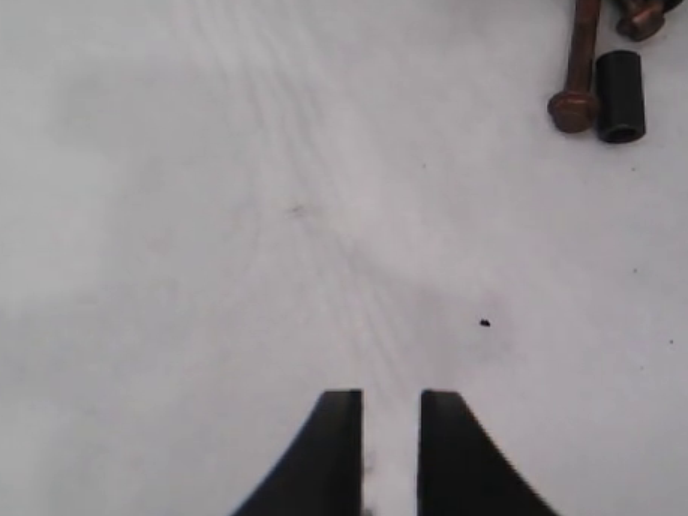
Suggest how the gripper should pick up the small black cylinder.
Grip it gently across its sides
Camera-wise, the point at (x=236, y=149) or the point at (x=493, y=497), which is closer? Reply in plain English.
That would be the point at (x=493, y=497).
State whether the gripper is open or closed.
Slightly open
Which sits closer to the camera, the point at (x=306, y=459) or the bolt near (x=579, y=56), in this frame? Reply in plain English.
The point at (x=306, y=459) is closer.
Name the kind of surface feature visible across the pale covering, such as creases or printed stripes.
Faint creases
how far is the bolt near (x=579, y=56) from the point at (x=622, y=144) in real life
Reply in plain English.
Roughly 4.3 cm.
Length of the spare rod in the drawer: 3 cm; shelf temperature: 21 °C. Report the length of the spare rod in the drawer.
3 cm
